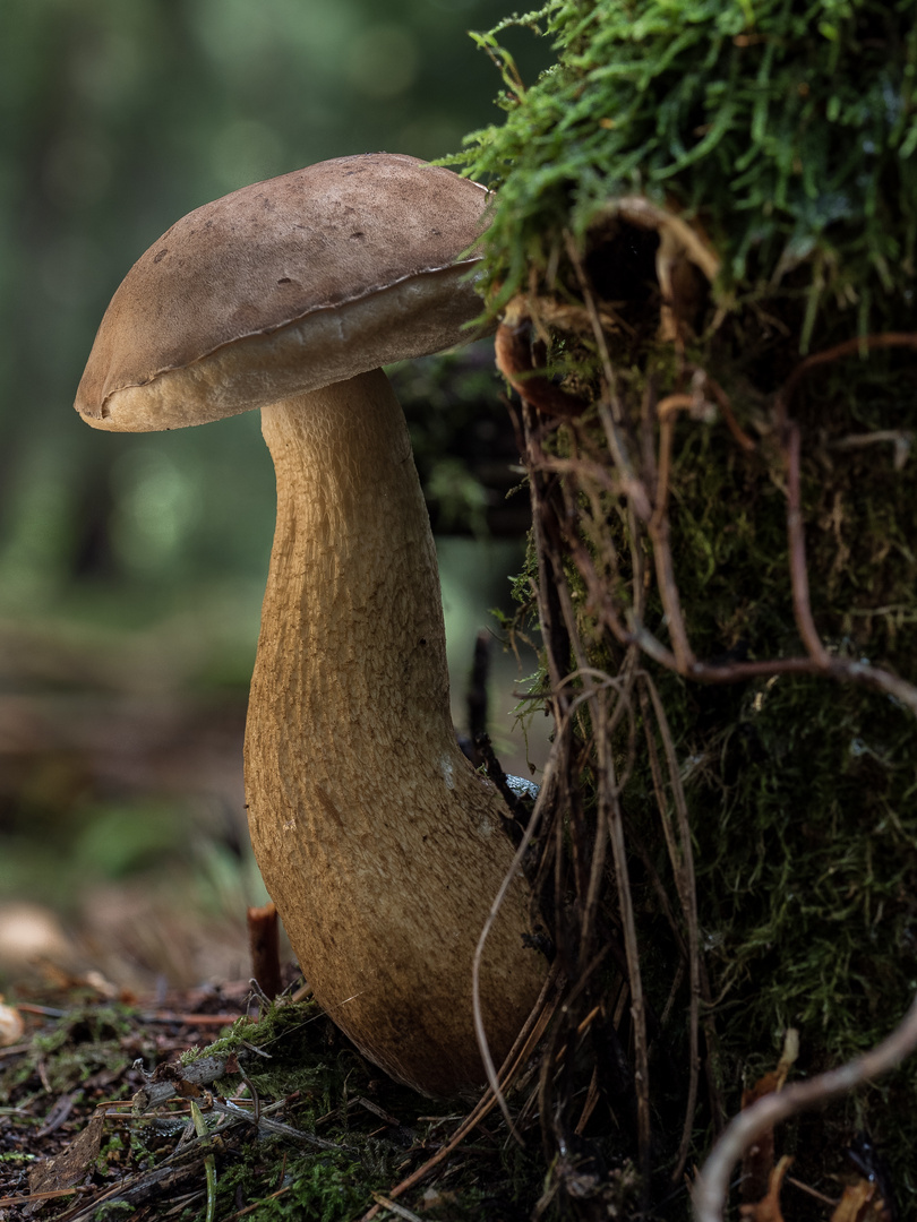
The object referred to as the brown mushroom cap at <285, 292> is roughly 66 mm long.
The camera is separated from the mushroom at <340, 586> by 214 mm.
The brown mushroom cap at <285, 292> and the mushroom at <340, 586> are 52 mm apart.
